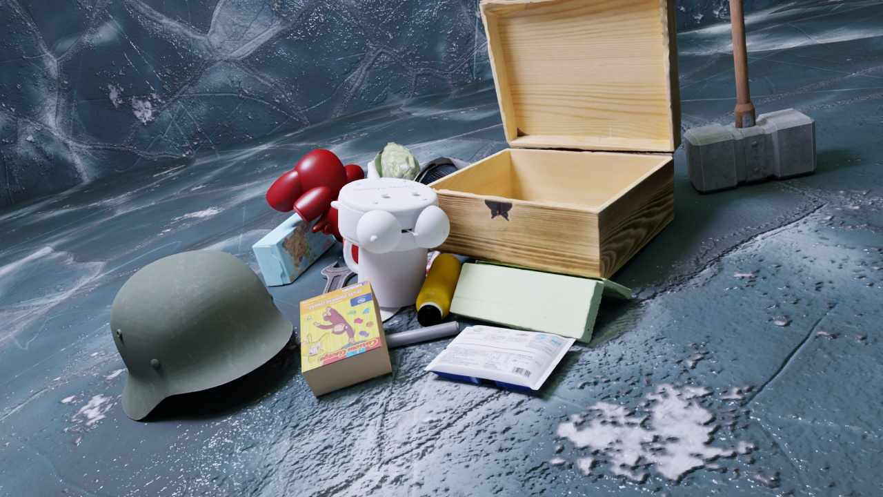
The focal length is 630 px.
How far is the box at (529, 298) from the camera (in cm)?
73.4
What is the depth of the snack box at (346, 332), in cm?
73.0
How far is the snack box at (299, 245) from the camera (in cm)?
109.6
